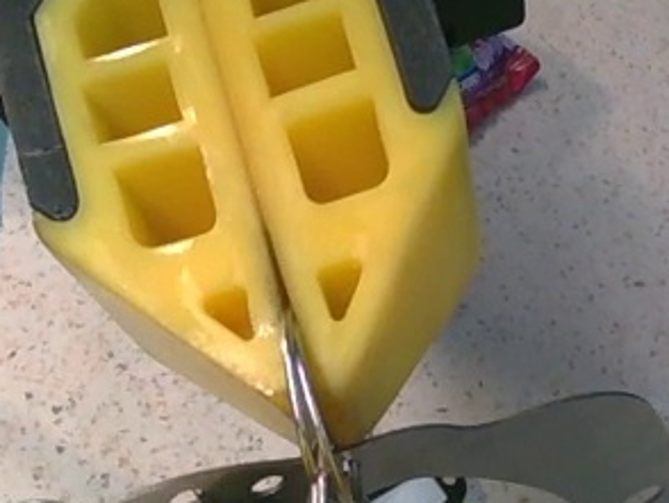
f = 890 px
Input: Please tell me the depth of the spot at <5, 51> as seen from the camera. Reply in plain English.
Output: Estimated at 10.5cm.
Input: Depth-wise, which is further back, the spot at <438, 449> or the spot at <385, 303>? Reply in plain English.
Output: I think the spot at <438, 449>.
Input: Can you tell if the spot at <604, 1> is closer to the camera than the spot at <451, 283>?
Output: No.
Input: Range to the spot at <374, 26>? Reply in plain English.
Output: Somewhere near 10.0cm.
Input: distance from camera to the spot at <133, 171>? Reply in plain English.
Output: The depth is 10.1cm.
